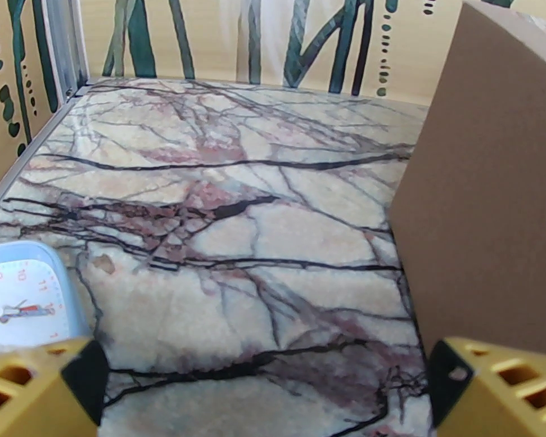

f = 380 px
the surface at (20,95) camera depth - 34 centimetres
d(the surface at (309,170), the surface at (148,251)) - 14 centimetres
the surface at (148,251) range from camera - 24 centimetres
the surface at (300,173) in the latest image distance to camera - 30 centimetres
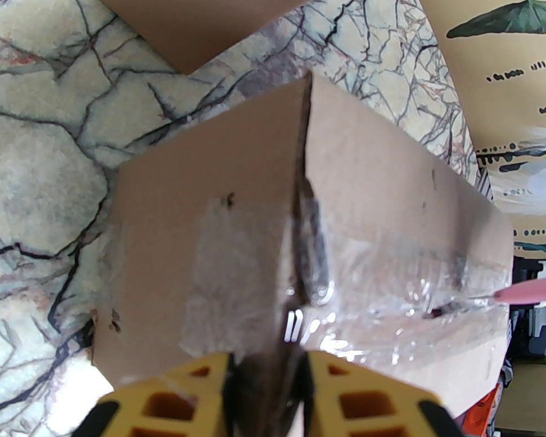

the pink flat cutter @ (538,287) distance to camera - 13 centimetres
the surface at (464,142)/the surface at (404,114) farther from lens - the surface at (464,142)
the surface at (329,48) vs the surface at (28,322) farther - the surface at (329,48)
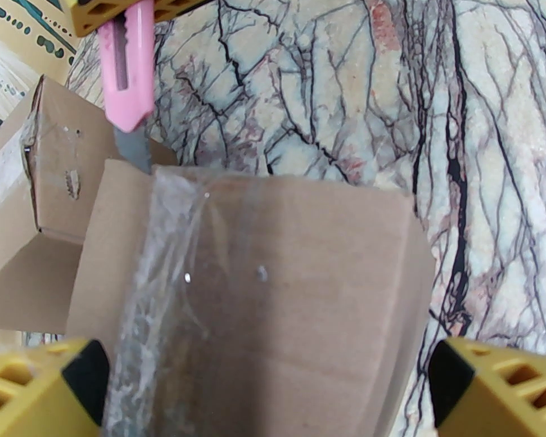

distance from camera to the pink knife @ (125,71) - 13 centimetres
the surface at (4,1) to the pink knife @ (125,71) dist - 55 centimetres
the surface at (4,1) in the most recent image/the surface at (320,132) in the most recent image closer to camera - the surface at (320,132) in the most recent image
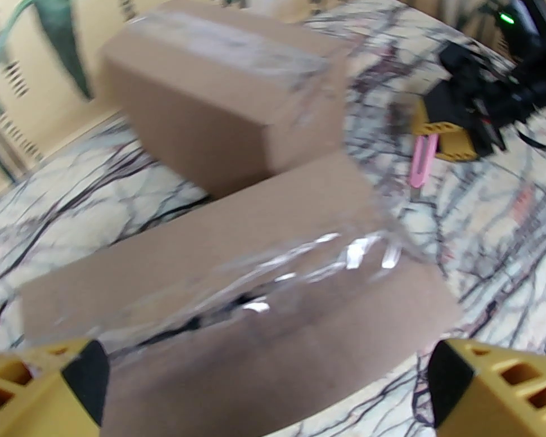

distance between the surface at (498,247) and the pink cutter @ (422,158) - 14 centimetres
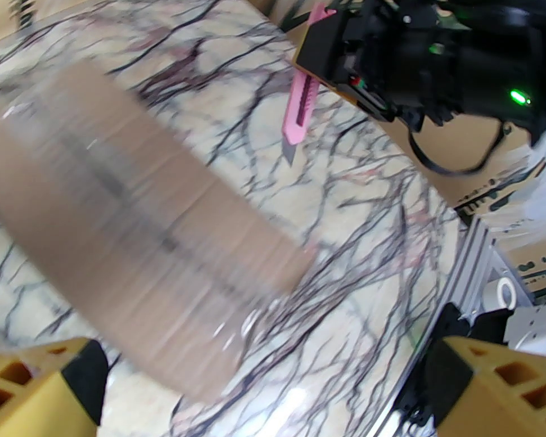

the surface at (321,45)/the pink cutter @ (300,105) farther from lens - the pink cutter @ (300,105)
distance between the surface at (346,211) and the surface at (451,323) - 25 centimetres
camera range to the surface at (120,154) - 23 centimetres
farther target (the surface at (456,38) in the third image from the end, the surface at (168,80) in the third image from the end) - the surface at (168,80) in the third image from the end
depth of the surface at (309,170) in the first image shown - 31 centimetres
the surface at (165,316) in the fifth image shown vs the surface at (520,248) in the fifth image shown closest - the surface at (165,316) in the fifth image shown
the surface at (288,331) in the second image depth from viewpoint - 9 centimetres
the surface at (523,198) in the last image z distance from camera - 57 centimetres
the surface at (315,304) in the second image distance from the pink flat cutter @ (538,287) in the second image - 12 centimetres
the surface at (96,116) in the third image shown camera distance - 26 centimetres
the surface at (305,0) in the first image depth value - 36 centimetres
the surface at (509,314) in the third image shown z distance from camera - 21 centimetres
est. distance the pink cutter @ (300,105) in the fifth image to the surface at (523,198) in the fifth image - 52 centimetres
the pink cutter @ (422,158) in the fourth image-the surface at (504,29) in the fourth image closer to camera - the surface at (504,29) in the fourth image
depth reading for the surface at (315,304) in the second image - 9 centimetres
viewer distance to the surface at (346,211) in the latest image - 51 centimetres
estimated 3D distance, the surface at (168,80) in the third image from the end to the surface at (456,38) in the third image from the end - 31 centimetres
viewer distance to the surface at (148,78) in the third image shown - 13 centimetres
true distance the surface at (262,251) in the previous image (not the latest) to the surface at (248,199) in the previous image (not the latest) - 4 centimetres
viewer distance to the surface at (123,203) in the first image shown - 26 centimetres
